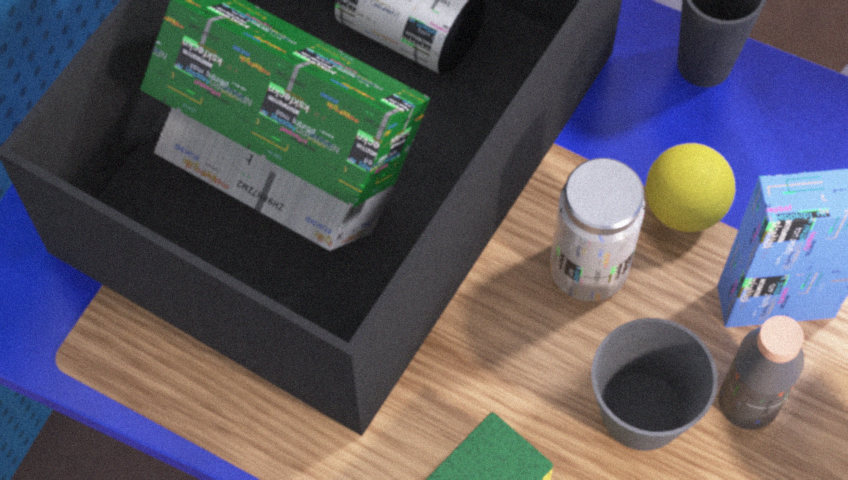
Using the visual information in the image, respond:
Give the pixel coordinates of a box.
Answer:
[285, 96]

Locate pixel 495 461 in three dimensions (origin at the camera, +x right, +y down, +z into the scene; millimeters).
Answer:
(52, 163, 1199)

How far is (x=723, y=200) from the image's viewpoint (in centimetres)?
127.4

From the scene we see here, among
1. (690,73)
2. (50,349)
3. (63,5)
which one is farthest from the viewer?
(63,5)

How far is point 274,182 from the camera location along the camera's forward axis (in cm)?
124.5

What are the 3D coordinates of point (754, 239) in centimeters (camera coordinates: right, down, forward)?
(23.5, 0.0, 116.0)

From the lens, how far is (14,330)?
1.29 metres

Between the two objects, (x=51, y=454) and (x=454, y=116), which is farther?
(x=51, y=454)

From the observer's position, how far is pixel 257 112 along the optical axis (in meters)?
1.19

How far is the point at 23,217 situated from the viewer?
133.4 cm

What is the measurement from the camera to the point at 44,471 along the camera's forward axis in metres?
1.92

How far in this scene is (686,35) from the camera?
132.5 cm

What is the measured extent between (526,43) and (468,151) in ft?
0.38

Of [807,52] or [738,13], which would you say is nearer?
[738,13]

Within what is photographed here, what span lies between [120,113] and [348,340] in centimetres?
25.6

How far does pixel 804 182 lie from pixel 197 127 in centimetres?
45.9

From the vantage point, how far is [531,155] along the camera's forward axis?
1.30 m

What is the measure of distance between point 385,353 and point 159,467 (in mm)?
808
